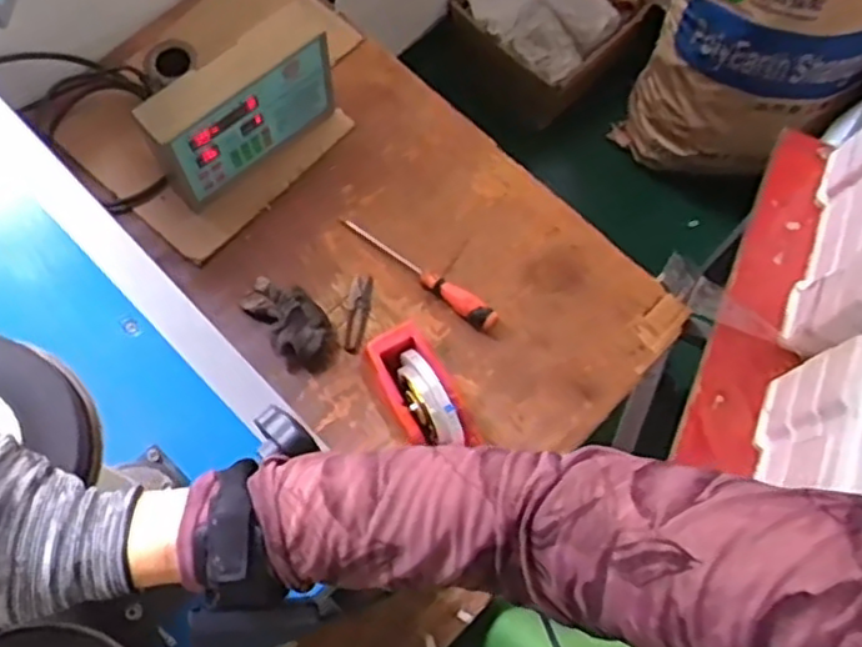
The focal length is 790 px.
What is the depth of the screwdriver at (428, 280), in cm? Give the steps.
Edge pixels: (346, 219), (489, 331)
True size parallel to the image plane ≈ 21.5 cm
Size in the image = √((489 - 346)² + (331 - 219)²) = 182 px
Distance from the camera = focal length × true size / size in the image = 790 × 21.5 / 182 = 93.3 cm
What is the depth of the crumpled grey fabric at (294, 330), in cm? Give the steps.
Edge pixels: (257, 277), (328, 364)
True size parallel to the image plane ≈ 12.9 cm
Size in the image = √((328 - 257)² + (364 - 277)²) = 112 px
Distance from the camera = focal length × true size / size in the image = 790 × 12.9 / 112 = 91.0 cm
